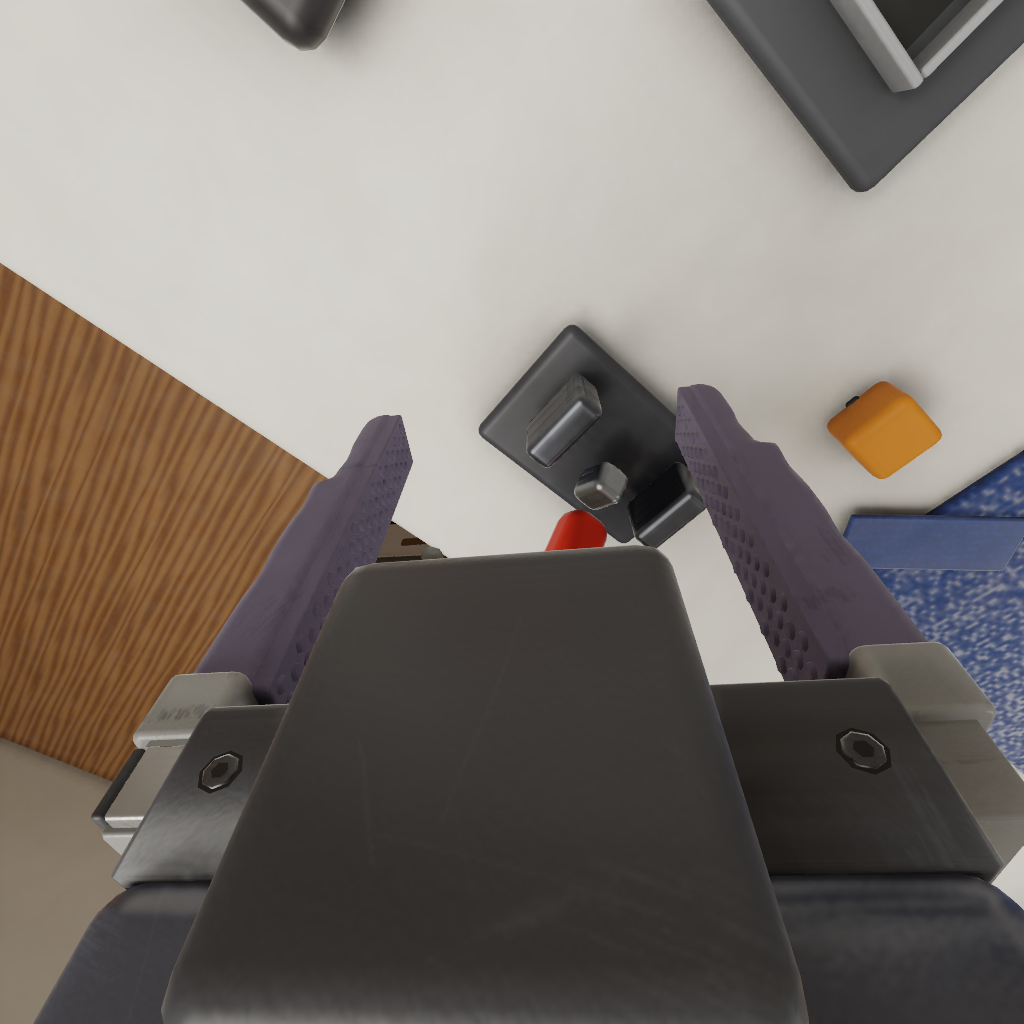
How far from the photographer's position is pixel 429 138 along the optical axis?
18.5 cm

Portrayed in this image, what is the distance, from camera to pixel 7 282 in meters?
0.93

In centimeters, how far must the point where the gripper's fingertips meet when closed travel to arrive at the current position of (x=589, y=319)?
7.3

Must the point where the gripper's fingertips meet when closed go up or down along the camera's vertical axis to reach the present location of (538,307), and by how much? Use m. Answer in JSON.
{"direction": "up", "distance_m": 0.053}

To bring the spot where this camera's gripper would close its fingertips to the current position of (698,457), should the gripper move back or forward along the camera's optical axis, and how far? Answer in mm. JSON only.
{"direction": "back", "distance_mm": 30}

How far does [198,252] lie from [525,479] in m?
0.16

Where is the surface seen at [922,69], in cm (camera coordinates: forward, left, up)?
(14.9, -11.2, 12.0)

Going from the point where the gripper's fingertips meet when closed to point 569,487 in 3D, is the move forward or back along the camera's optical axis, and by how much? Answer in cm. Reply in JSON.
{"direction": "forward", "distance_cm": 7.5}

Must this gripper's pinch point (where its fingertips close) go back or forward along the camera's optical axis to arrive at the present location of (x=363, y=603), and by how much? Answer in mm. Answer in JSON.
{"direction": "back", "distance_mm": 118}

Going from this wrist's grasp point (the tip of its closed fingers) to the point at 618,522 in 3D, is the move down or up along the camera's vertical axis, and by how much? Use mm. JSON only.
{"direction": "down", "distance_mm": 31}

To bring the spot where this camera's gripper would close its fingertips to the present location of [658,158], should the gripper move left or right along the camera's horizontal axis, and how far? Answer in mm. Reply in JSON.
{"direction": "right", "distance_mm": 41}

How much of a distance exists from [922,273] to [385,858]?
256mm

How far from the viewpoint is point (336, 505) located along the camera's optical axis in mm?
124

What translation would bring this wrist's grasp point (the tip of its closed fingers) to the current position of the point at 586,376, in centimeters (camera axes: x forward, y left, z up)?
(4.8, -2.1, 2.7)

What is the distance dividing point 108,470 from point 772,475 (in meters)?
1.34

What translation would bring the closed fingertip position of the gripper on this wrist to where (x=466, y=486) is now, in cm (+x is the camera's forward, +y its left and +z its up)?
(9.1, 2.9, -1.4)

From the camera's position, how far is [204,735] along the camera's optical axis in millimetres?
65

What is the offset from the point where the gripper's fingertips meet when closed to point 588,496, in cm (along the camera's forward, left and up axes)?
(4.1, -2.1, -2.0)

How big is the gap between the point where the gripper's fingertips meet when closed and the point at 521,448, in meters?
0.07

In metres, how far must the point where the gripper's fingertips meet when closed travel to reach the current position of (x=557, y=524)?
0.05
